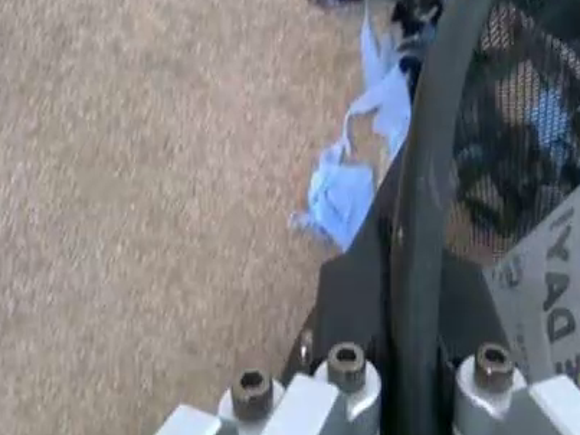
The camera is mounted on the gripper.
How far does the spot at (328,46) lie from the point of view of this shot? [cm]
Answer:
Roughly 38.7 cm.
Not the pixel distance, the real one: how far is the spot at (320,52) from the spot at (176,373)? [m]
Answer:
Roughly 0.215 m.
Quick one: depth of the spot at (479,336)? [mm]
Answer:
Roughly 94 mm.
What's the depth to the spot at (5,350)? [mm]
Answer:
Roughly 314 mm.
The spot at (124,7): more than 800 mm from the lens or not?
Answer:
No.
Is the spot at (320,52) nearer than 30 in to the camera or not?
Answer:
Yes.
